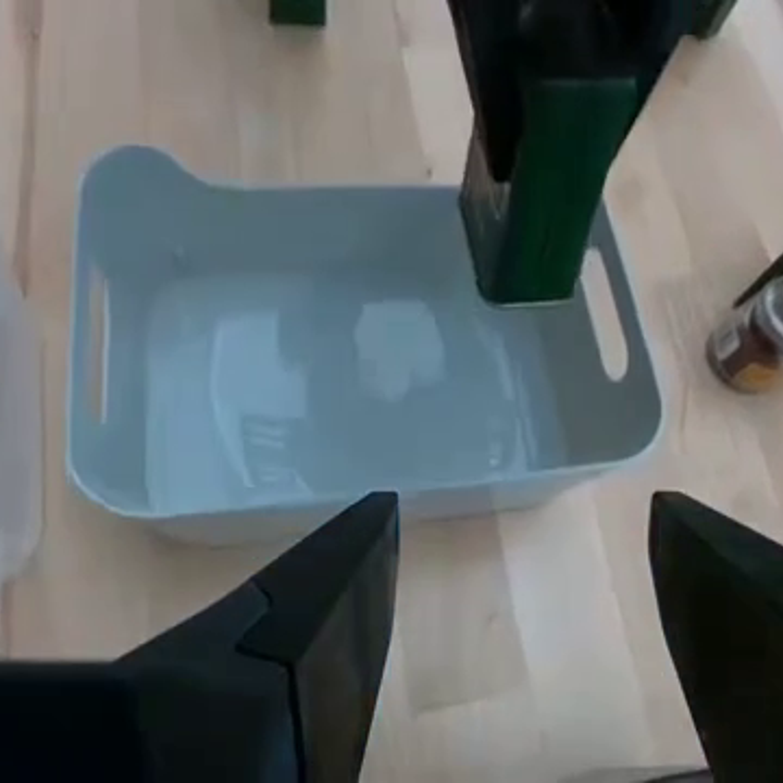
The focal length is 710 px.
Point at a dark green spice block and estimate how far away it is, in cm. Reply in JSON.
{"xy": [549, 188], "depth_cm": 19.4}
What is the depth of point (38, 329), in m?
0.30
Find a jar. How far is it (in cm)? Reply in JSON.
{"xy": [775, 331], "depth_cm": 31.4}
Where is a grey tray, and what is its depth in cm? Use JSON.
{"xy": [344, 368], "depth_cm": 31.8}
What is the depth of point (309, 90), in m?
0.38
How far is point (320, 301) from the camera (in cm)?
32.9
